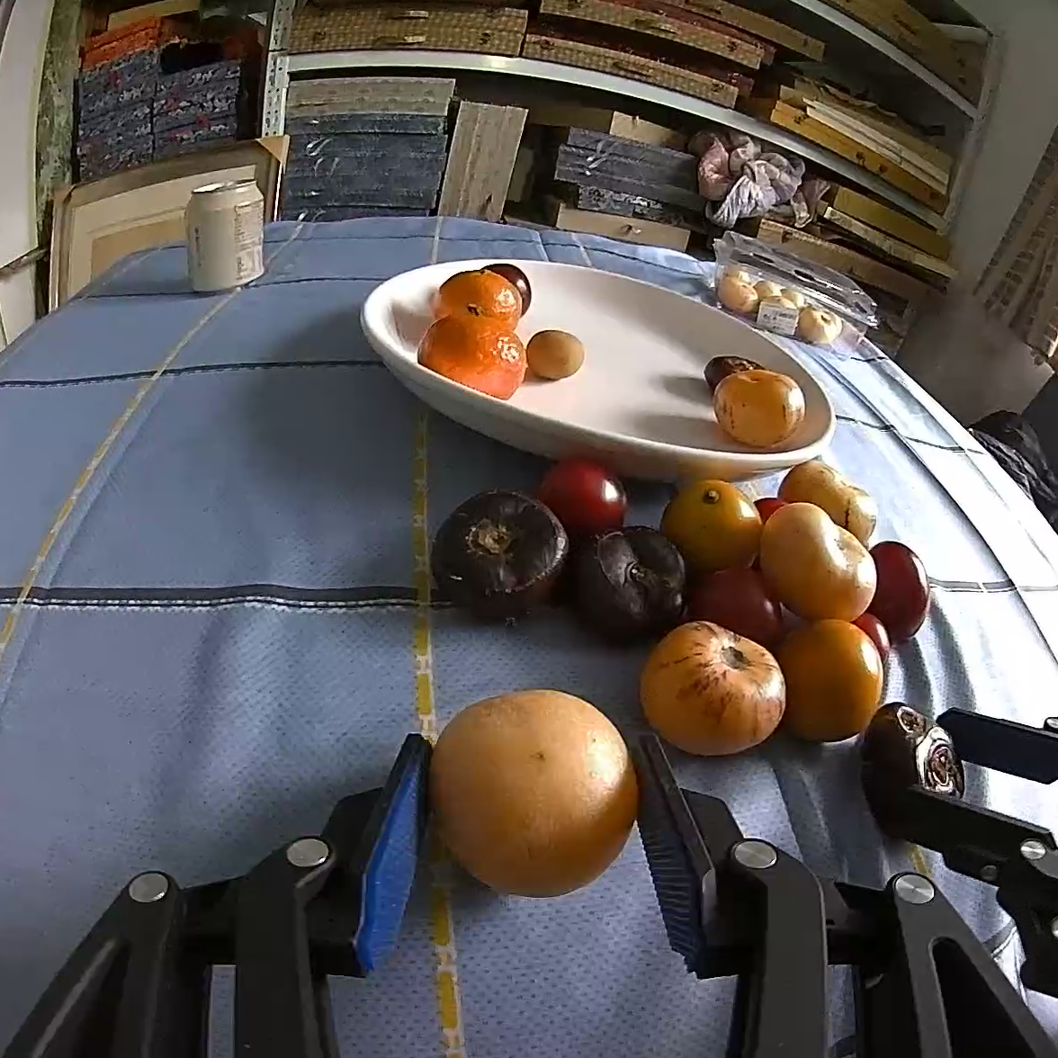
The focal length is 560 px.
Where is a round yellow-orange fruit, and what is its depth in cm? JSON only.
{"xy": [535, 791], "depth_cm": 10.1}
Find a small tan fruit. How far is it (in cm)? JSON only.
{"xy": [555, 354], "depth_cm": 25.4}
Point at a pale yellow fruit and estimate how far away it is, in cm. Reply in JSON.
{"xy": [759, 408], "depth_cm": 23.2}
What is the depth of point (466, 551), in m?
0.164
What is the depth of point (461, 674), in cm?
16.0
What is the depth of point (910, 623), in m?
0.179
